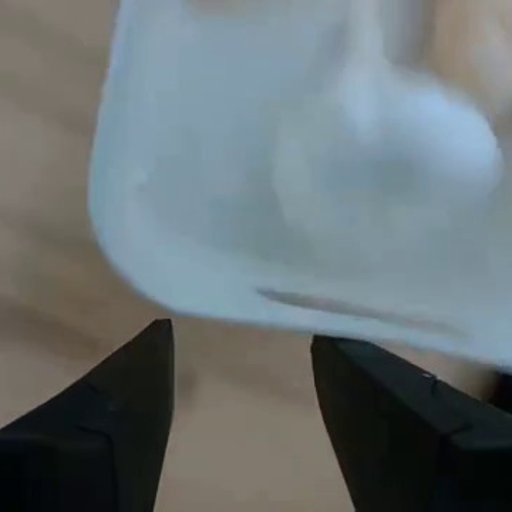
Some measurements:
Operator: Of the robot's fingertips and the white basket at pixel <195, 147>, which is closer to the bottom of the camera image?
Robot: The robot's fingertips are closer to the bottom edge than the white basket at pixel <195, 147>.
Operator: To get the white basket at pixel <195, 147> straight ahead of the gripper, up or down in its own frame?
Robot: For pointing at the white basket at pixel <195, 147>, the required vertical shift in the gripper's own frame is up.
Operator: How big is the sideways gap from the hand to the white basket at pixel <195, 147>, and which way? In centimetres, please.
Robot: I'd say 1.4 centimetres left.
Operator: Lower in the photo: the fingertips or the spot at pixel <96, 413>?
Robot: In the photo, the spot at pixel <96, 413> appears lower than the fingertips.
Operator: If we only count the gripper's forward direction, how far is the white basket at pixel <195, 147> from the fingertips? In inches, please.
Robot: The white basket at pixel <195, 147> is 2.4 inches ahead.
